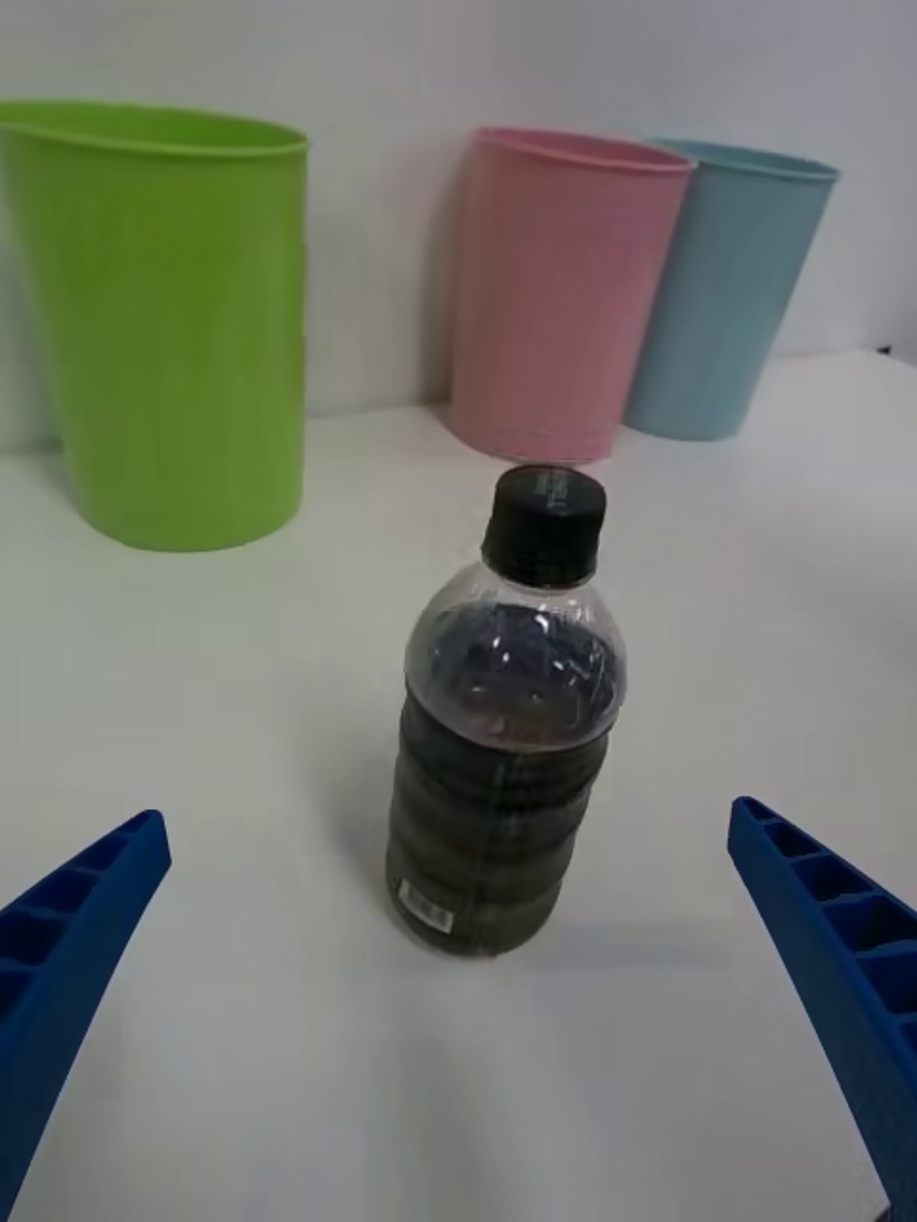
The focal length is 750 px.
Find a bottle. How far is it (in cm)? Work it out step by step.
Pixel: (514, 690)
Endpoints: (405, 700), (614, 720)
Size in the image = √((614 − 405)² + (720 − 700)²) = 210 px
Real size ≈ 6.3 cm
Distance from the camera = focal length × real size / size in the image = 750 × 6.3 / 210 = 22.5 cm
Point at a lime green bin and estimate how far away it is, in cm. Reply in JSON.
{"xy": [167, 294], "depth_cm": 36.8}
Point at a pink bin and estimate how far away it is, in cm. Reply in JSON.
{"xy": [558, 273], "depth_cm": 52.1}
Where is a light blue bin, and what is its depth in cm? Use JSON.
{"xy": [740, 243], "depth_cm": 57.8}
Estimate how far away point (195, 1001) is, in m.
0.256
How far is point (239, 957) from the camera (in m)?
0.269
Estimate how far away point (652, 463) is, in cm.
63.6
